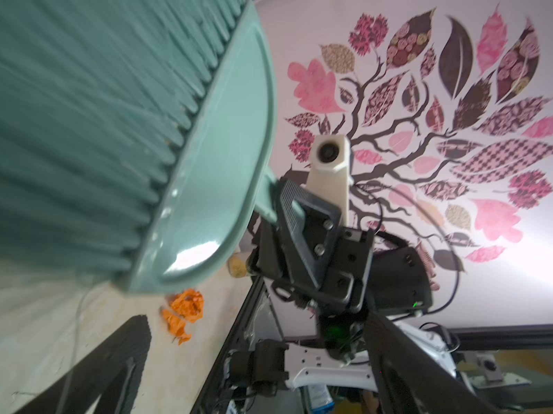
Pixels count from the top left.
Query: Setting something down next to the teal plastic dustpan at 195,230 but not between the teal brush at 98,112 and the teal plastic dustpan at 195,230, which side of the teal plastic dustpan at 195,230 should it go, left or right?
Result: right
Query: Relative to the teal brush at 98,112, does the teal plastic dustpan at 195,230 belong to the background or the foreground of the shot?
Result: the background
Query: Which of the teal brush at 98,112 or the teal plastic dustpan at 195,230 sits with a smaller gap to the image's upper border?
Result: the teal brush
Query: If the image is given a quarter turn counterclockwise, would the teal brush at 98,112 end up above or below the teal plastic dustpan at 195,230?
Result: below
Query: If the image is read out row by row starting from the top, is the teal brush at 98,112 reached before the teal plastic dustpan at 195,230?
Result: yes
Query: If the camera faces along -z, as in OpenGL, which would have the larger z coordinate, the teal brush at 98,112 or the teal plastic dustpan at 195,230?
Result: the teal brush
